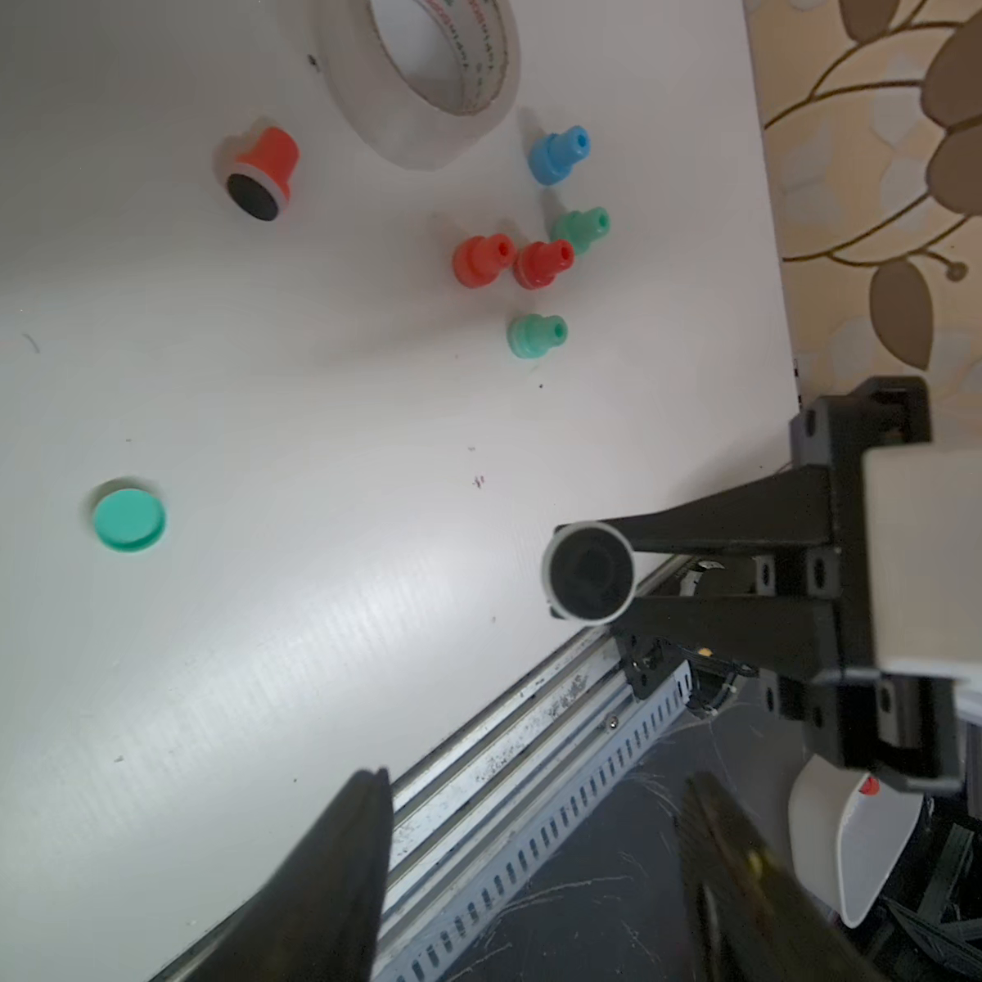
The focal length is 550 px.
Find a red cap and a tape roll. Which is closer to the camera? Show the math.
Red cap: pixel (481, 257), depth ≈ 31.9 cm
Tape roll: pixel (421, 128), depth ≈ 28.0 cm
Compare the depths: 28.0 < 31.9
Answer: tape roll
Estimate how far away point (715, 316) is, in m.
0.498
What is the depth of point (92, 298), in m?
0.233
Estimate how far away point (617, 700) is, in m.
0.440
